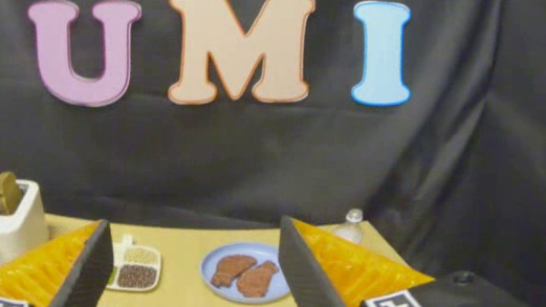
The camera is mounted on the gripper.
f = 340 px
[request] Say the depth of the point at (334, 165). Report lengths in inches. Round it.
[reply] 35 inches
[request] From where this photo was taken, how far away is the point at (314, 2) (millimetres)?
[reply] 769 millimetres
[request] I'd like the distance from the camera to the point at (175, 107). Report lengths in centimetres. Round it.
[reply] 82 centimetres
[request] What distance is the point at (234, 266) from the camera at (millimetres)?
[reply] 664 millimetres
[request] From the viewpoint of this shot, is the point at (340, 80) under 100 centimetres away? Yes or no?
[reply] yes
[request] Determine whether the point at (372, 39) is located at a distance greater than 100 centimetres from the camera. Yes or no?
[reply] no
